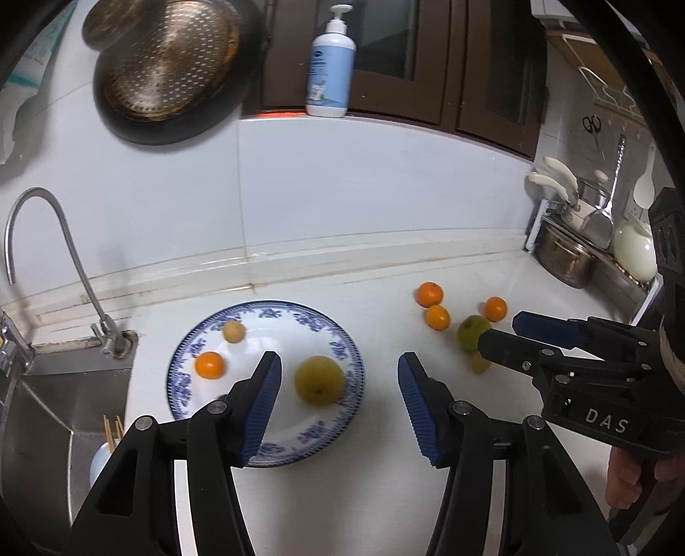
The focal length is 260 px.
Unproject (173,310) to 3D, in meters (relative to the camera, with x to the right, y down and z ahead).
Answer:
(-0.250, 0.030, 0.339)

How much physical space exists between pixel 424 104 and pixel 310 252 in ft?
1.155

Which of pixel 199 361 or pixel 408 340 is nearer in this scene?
pixel 199 361

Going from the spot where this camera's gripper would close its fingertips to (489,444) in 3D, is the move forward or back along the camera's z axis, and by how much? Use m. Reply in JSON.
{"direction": "back", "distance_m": 0.075}

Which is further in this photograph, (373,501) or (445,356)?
(445,356)

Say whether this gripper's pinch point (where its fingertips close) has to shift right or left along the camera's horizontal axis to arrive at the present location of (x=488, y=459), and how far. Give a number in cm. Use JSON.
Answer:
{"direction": "right", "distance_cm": 4.0}

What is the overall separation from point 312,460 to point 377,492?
0.214ft

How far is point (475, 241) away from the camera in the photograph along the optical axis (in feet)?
1.717

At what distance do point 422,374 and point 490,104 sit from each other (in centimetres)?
62.5

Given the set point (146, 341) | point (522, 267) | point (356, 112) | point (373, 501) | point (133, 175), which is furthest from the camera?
point (522, 267)

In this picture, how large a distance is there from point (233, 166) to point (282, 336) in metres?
0.228

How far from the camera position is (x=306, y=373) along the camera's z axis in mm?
231

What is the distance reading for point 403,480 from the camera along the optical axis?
0.610ft

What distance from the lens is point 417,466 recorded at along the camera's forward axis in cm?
19.7

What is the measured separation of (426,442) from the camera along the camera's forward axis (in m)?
0.072

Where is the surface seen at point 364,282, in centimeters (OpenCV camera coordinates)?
(4.0, -1.2, 42.7)

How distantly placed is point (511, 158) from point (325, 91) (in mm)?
427

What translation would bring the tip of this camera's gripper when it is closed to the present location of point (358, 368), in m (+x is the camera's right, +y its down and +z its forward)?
(0.021, 0.050, 0.145)

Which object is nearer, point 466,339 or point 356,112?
point 466,339

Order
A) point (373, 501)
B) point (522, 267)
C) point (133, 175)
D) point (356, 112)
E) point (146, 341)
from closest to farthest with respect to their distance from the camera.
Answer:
point (373, 501) → point (133, 175) → point (146, 341) → point (356, 112) → point (522, 267)

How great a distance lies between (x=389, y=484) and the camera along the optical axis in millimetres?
183

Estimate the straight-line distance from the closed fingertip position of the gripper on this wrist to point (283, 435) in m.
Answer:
0.138

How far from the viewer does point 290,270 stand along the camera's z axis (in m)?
0.406

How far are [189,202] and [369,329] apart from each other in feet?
0.976

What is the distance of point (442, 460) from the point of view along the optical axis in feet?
0.199

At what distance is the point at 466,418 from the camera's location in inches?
2.67

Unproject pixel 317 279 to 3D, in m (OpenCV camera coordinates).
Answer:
(-0.035, -0.017, 0.424)
